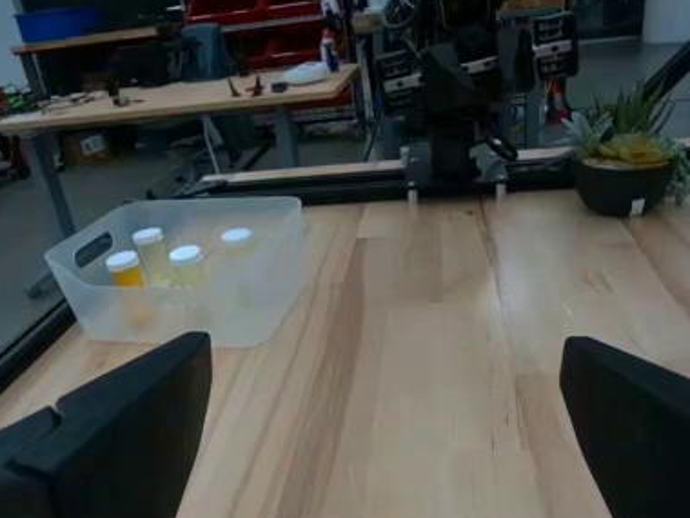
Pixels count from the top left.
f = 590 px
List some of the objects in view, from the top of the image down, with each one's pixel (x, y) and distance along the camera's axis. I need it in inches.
1. blue plastic bin: [68, 22], 164.0 in
2. bottle with white cap: [153, 253], 20.8 in
3. bottle with white cap: [186, 260], 19.0 in
4. clear plastic bin: [246, 298], 18.1 in

